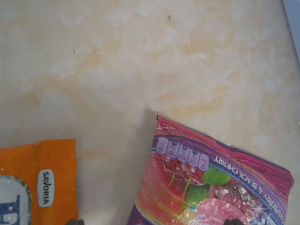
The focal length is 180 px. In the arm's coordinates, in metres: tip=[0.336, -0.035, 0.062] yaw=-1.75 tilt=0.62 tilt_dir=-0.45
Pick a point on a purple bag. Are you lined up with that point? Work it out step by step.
Purple bag: pixel (201, 202)
Where the gripper would land if lowered straight down: (139, 203)
Offset right in the image ≈ 0.044 m
Offset up in the image ≈ 0.000 m
Image right, in the arm's axes = (cos(yaw), sin(yaw)) = (cos(-1.75), sin(-1.75)) = (-0.178, -0.984)
Image up, in the arm's axes = (-sin(yaw), cos(yaw)) = (0.984, -0.178)
Move = offset right × image right + offset up × image up = 0.044 × (-0.178, -0.984) + 0.000 × (0.984, -0.178) = (-0.008, -0.043) m
New position = tip + move = (0.336, -0.035) + (-0.008, -0.043) = (0.328, -0.078) m
Length of the move = √((-0.008)² + (-0.043)²) = 0.044 m
Lined up (within 0.02 m)? 0.044 ≥ 0.02, so no
